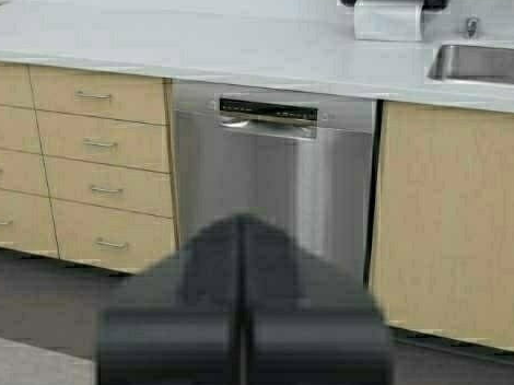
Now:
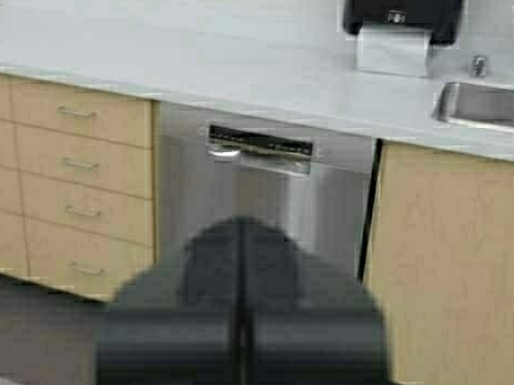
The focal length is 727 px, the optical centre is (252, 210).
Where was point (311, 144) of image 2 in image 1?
[316, 110]
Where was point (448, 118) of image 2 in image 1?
[445, 78]
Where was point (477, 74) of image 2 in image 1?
[470, 36]
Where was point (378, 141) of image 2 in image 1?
[379, 102]
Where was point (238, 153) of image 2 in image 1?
[248, 123]
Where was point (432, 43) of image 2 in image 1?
[424, 8]
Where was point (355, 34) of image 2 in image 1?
[352, 5]
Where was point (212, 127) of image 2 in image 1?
[222, 100]
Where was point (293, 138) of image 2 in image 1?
[299, 105]
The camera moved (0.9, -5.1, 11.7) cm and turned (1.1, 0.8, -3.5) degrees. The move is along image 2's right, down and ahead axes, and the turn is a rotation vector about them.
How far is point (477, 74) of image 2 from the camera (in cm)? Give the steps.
In image 1: (470, 36)
Lens distortion: small
Corrected for the turn = (470, 36) rotated by (-1.1, -0.8, 3.5) degrees = (468, 65)
Disparity in x = 468 - 477 = -9 px, too small to triangulate
Depth ≈ 189.5 cm
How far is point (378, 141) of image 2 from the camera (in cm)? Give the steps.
In image 1: (379, 102)
Lens distortion: small
Corrected for the turn = (379, 102) rotated by (-1.1, -0.8, 3.5) degrees = (374, 124)
Disparity in y = 124 - 141 = -17 px
Pixels from centre = 124 - 210 = -86 px
Depth = (focal length · move down - pixels from centre · move ahead) / disparity = (727 · (-5.1) - (-86) · 11.7) / (-17) = (-3707.7 - (-1006.2)) / (-17) = -2701.5 / (-17) = 158.9 cm
